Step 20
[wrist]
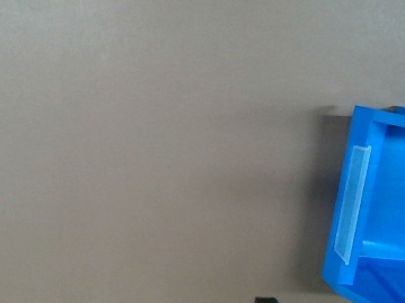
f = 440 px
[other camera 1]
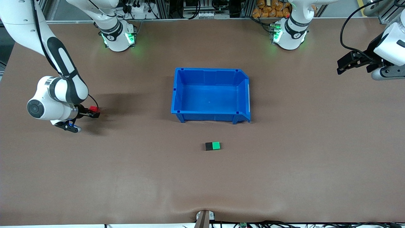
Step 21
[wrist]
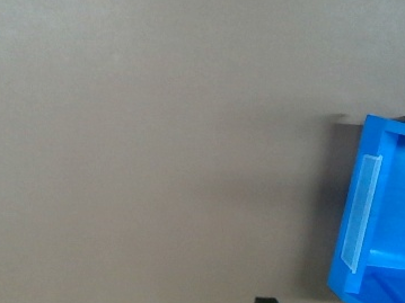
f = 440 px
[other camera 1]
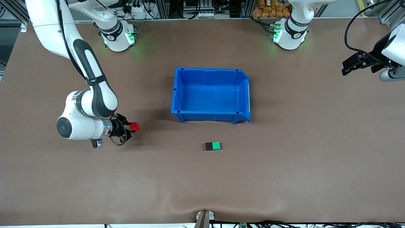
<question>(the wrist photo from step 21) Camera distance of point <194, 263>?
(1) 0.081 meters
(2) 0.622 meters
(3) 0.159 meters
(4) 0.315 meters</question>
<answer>2</answer>
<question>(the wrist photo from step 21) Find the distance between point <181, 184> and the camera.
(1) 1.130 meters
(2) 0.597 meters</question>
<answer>2</answer>
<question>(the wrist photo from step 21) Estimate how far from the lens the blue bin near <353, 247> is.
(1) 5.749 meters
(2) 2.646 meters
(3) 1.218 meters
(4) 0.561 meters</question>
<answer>4</answer>
